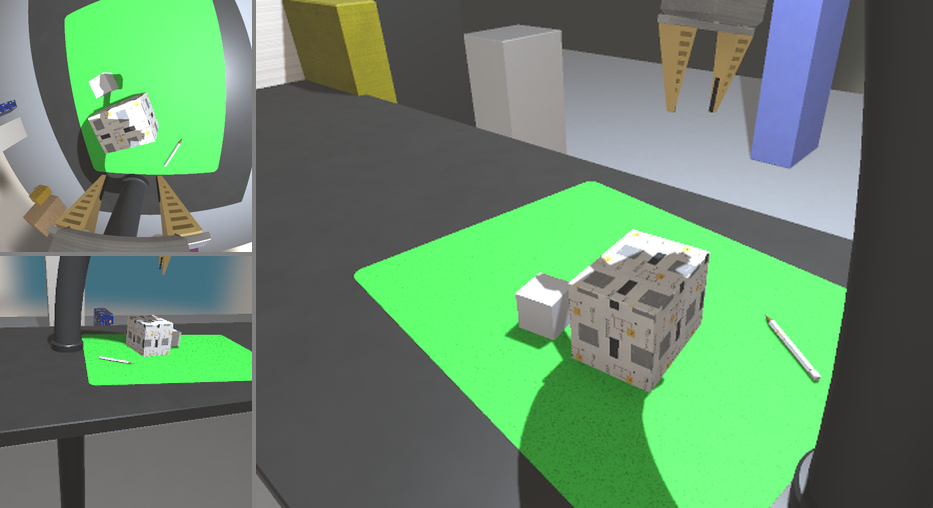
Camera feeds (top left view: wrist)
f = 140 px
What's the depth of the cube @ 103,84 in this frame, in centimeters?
27.8 cm.
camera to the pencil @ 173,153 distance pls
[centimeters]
32.8 cm.
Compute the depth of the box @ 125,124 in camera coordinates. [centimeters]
24.6 cm.
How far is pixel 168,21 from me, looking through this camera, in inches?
8.8 in.
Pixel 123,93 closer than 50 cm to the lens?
Yep.
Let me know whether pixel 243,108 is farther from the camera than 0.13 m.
Yep.
